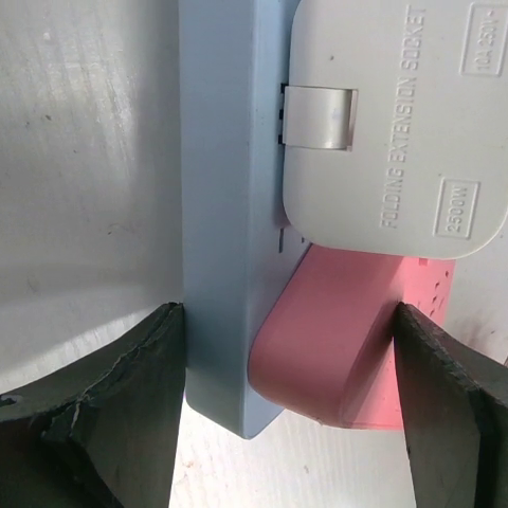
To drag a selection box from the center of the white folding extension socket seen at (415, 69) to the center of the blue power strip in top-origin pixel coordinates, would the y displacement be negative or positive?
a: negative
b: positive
b
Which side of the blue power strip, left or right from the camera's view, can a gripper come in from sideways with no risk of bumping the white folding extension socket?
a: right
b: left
b
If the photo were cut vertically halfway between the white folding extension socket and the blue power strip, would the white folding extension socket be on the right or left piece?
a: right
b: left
a
